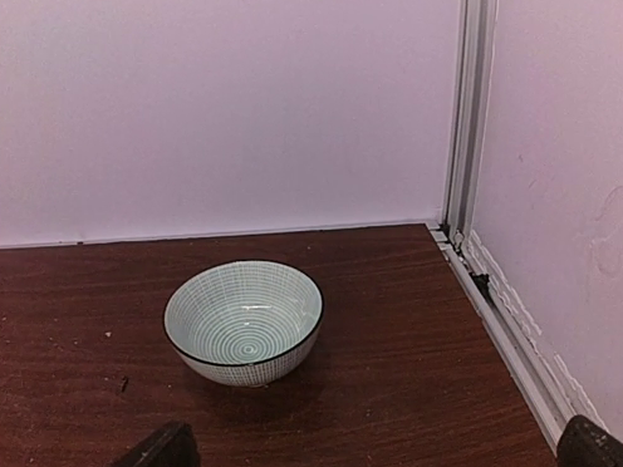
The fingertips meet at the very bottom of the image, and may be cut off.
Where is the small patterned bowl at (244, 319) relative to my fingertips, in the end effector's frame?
Go 3.9 in to the left, 4.2 in down and 7.6 in forward.
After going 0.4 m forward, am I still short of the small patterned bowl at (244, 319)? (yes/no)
No.
